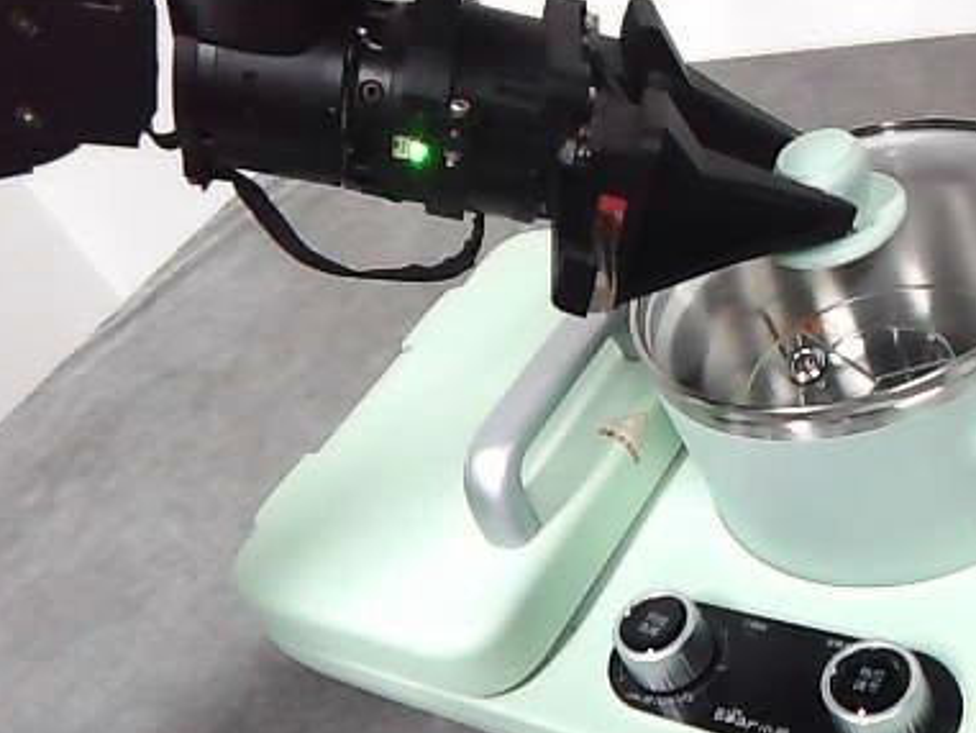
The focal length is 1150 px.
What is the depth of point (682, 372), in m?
0.407
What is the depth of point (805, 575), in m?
0.430
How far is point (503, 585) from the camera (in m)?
0.441
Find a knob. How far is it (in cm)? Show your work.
Pixel: (664, 639)
Endpoints: (638, 601), (690, 683)
Span in the image = sqrt((690 - 638)^2 + (683 - 601)^2) = 97 px
Physical span ≈ 3.6 cm
Depth = focal length * physical span / span in the image = 1150 * 3.6 / 97 = 42.7 cm
